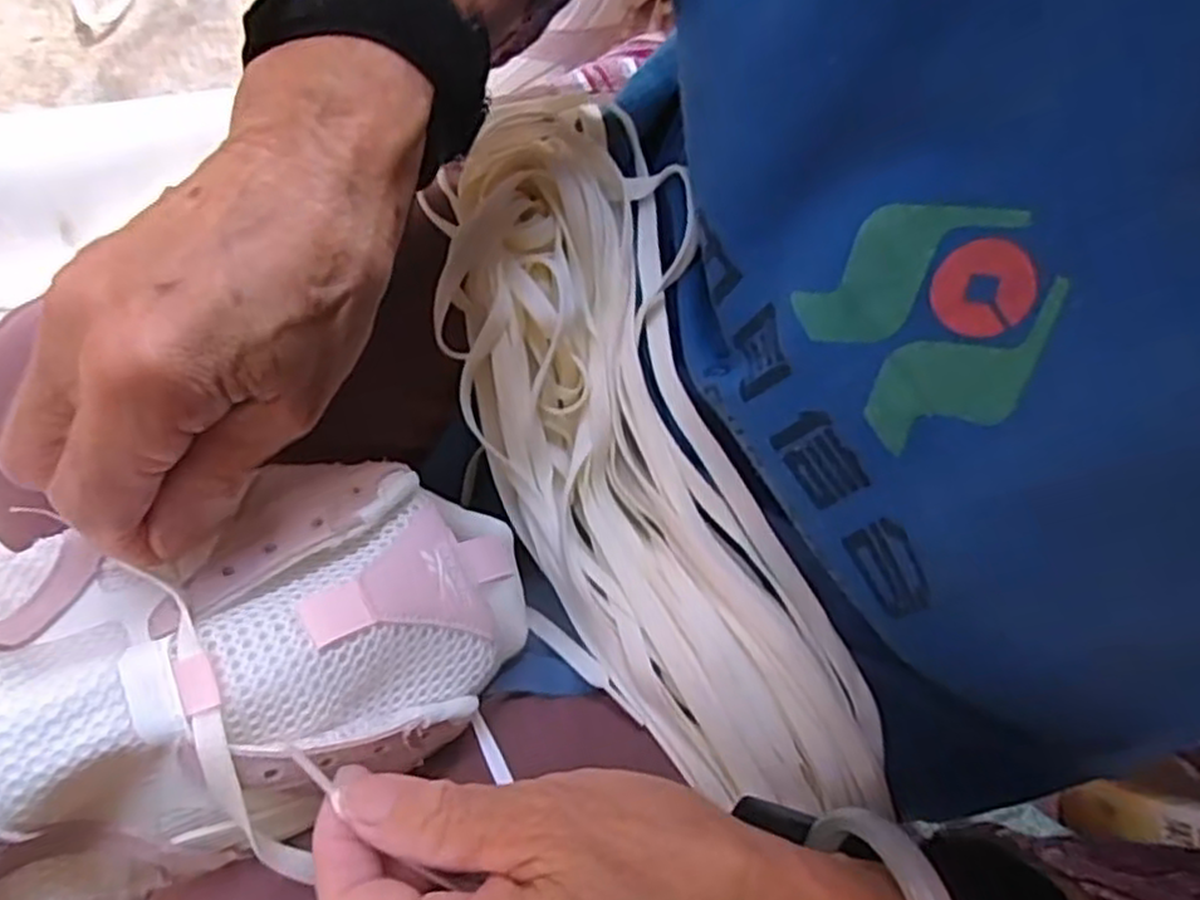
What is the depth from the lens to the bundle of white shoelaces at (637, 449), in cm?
31.0
